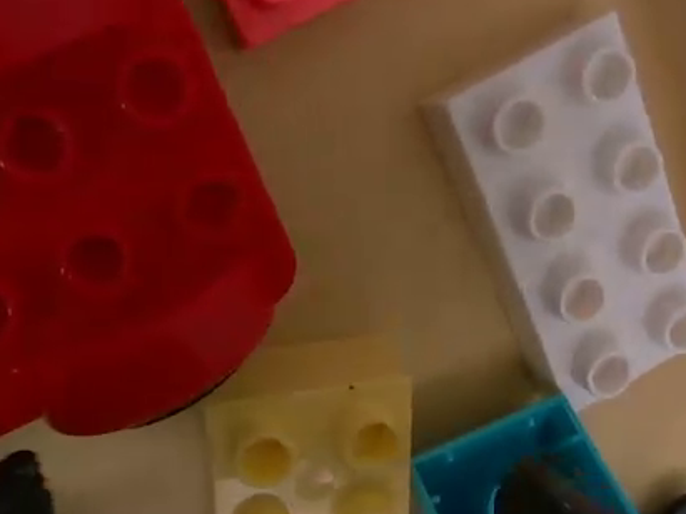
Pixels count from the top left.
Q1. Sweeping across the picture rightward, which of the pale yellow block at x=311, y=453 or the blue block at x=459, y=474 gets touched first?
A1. the pale yellow block

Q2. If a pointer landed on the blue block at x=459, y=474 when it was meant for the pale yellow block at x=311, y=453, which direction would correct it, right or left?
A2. left

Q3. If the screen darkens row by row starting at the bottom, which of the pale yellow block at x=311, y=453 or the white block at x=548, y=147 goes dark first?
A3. the pale yellow block

